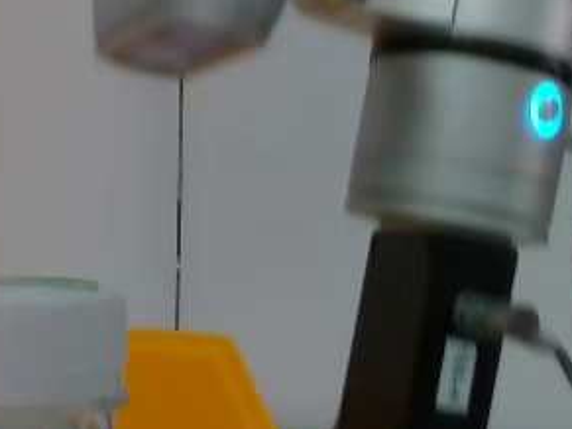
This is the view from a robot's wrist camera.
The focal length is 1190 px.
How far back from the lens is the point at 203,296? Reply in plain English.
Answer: The distance from the camera to the point at 203,296 is 90.1 centimeters.
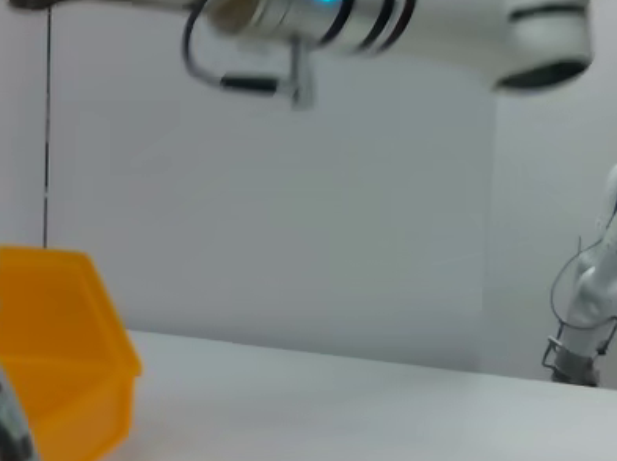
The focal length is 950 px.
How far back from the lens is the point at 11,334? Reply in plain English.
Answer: The distance from the camera to the point at 11,334 is 51.5 centimeters.
